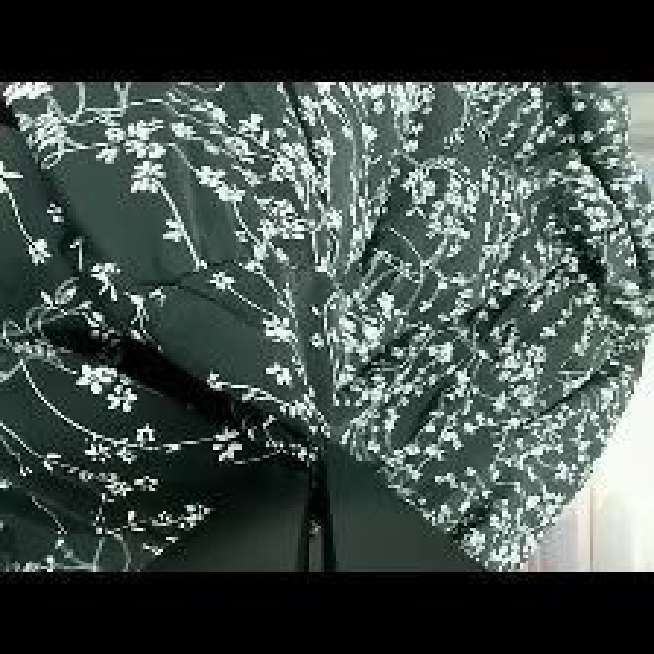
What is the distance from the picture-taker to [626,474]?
645 mm

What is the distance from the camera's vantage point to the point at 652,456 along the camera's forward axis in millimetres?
671

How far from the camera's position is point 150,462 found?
0.131 meters

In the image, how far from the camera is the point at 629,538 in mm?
649

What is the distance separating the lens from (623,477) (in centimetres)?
64.3
